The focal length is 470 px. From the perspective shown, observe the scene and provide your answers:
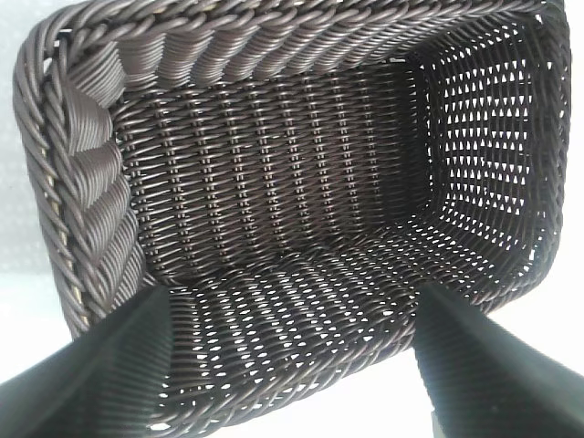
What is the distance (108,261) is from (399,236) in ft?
0.703

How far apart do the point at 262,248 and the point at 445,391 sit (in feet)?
0.739

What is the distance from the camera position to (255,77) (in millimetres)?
291

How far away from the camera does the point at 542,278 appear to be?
31.0 centimetres

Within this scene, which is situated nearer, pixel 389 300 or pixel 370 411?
pixel 389 300

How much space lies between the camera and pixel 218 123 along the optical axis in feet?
0.947

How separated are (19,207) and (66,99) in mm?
111

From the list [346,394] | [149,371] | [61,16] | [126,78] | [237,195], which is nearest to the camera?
[149,371]

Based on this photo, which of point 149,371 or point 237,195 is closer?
point 149,371

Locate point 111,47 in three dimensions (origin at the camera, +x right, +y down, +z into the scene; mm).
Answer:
(-71, -61, 182)

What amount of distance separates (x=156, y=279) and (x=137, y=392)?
0.201 m

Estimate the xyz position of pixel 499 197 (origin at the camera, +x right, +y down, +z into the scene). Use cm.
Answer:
(13.8, -0.6, 32.4)

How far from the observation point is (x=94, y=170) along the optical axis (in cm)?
20.1

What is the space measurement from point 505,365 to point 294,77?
255 millimetres

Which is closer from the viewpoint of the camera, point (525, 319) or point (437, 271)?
point (437, 271)

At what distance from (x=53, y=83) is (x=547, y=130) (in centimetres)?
26.5

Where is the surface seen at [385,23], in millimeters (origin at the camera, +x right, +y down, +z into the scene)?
(42, -88, 226)

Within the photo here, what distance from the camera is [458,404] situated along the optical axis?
94mm

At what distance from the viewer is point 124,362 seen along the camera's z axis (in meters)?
0.090

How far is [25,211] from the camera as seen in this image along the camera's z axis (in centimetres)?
25.6

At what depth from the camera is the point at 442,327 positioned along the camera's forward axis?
101 millimetres

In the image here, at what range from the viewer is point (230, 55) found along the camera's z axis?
22.9 centimetres

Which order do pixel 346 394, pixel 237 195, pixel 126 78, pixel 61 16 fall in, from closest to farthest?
pixel 61 16
pixel 126 78
pixel 237 195
pixel 346 394
